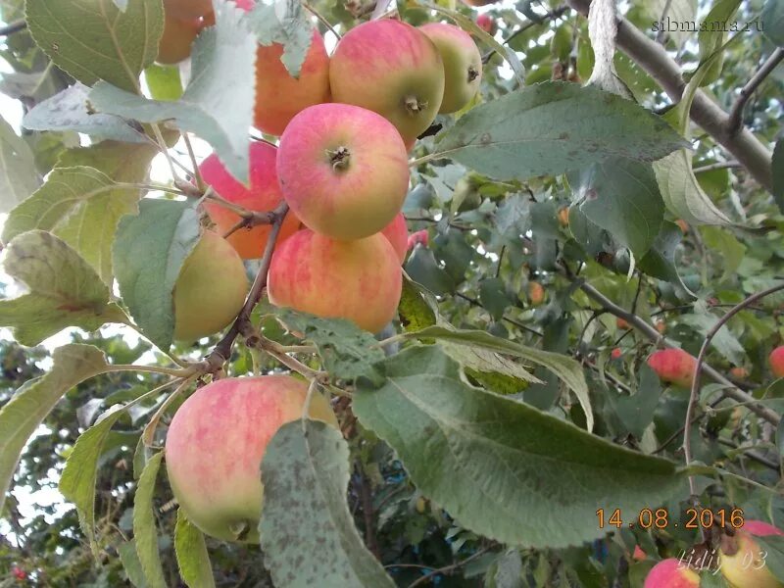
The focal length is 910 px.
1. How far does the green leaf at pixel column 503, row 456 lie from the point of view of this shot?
231 millimeters
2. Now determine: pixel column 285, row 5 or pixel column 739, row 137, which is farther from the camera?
pixel column 739, row 137
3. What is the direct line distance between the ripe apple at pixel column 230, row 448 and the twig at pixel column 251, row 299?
48 millimeters
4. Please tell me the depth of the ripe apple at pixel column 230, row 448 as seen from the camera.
266 millimeters
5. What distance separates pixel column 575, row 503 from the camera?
224 millimeters
